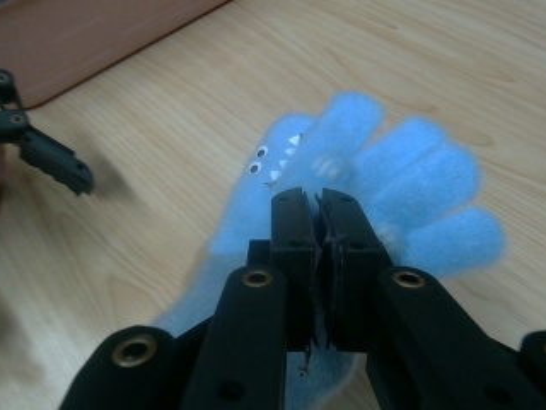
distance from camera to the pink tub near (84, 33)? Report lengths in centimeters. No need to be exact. 26
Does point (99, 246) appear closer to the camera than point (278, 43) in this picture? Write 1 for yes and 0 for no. 1
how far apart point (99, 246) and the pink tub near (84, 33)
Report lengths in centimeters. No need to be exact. 16
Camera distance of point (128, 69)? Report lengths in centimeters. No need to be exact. 29
